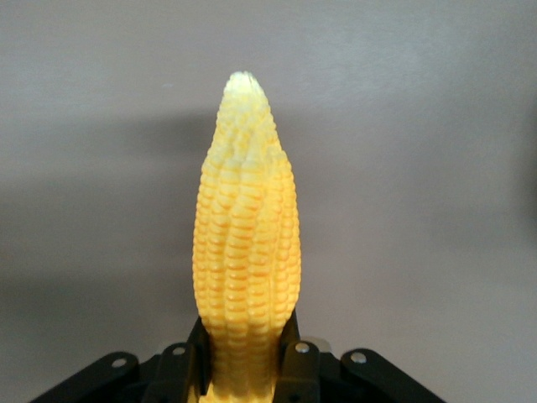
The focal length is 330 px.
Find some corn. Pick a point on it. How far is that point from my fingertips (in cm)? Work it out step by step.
Where the fingertips would meet: pixel (249, 321), depth ≈ 16.4 cm
Corn: pixel (247, 243), depth ≈ 11.3 cm
Forward = object depth − fingertip depth = 11.3 − 16.4 = -5.1 cm
Right of the fingertips ≈ 0.3 cm
Down from the fingertips ≈ -4.6 cm
Total distance = √(forward² + right² + down²) = √((-5.1)² + 0.3² + (-4.6)²) = 6.9 cm
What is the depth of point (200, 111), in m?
0.251
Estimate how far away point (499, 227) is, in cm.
26.9
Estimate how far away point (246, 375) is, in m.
0.126
